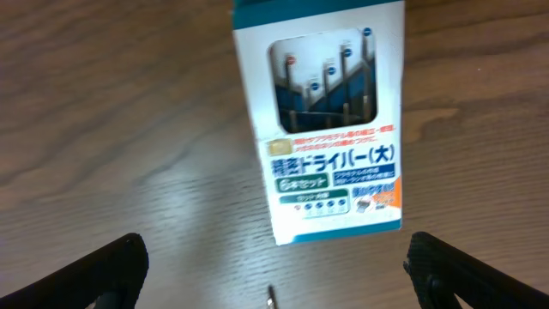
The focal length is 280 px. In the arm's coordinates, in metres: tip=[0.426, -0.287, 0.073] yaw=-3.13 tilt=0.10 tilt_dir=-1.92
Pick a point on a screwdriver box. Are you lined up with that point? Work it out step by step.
Screwdriver box: at (321, 47)
Going straight down, the gripper lands at: (268, 180)
Offset right in the picture ≈ 0.027 m
Offset up in the picture ≈ 0.069 m
Picture right, in the arm's axes = (cos(yaw), sin(yaw)) = (cos(-3.13), sin(-3.13)) = (-1.000, -0.012)
Picture up, in the arm's axes = (-sin(yaw), cos(yaw)) = (0.012, -1.000)
Move = offset right × picture right + offset up × picture up = 0.027 × (-1.000, -0.012) + 0.069 × (0.012, -1.000) = (-0.026, -0.069) m
Target = tip + move = (0.426, -0.287) + (-0.026, -0.069) = (0.400, -0.356) m
Length of the move = √((-0.026)² + (-0.069)²) = 0.074 m
Lined up (within 0.02 m)? 0.074 ≥ 0.02, so no
